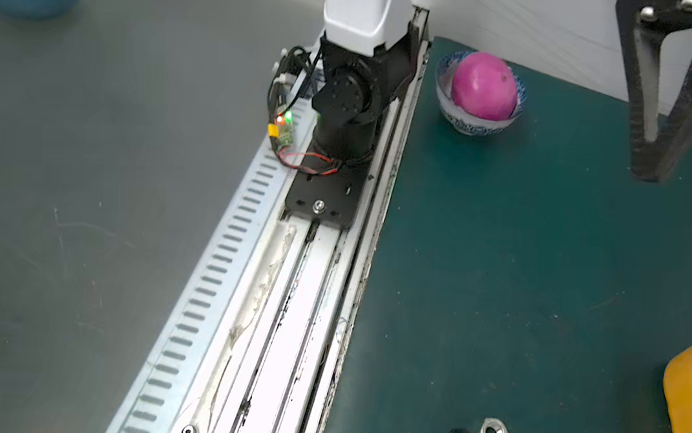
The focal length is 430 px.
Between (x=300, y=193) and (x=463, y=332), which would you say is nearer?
(x=463, y=332)

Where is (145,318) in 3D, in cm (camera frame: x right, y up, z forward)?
(-16.4, -8.1, 38.7)

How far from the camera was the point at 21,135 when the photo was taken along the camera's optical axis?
479 mm

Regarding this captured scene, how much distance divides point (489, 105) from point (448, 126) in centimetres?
8.9

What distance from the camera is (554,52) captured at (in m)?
0.641

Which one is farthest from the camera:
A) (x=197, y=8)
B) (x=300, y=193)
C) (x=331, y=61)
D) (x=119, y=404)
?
(x=197, y=8)

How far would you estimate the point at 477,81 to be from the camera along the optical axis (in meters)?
0.505

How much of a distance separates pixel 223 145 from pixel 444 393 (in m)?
0.339

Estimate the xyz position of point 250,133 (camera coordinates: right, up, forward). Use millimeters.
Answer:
(-103, 86, 525)

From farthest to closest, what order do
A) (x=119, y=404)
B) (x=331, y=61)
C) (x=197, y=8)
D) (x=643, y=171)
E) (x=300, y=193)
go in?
(x=197, y=8) → (x=300, y=193) → (x=331, y=61) → (x=119, y=404) → (x=643, y=171)

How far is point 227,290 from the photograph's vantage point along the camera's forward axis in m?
0.410

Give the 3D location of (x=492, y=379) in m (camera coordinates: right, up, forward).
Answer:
(0.141, -0.145, 0.389)

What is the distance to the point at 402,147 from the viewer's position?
549 millimetres

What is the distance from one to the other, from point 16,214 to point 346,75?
31.1cm

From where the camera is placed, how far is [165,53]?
580 millimetres

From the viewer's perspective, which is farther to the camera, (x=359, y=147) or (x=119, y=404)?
(x=359, y=147)

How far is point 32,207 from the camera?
0.435 metres

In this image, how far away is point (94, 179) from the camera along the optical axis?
1.513 feet

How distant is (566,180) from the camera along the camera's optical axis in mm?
557

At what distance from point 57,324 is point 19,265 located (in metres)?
0.064

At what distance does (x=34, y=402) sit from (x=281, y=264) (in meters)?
0.204

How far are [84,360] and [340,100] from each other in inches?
11.26

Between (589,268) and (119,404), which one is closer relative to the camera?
(119,404)
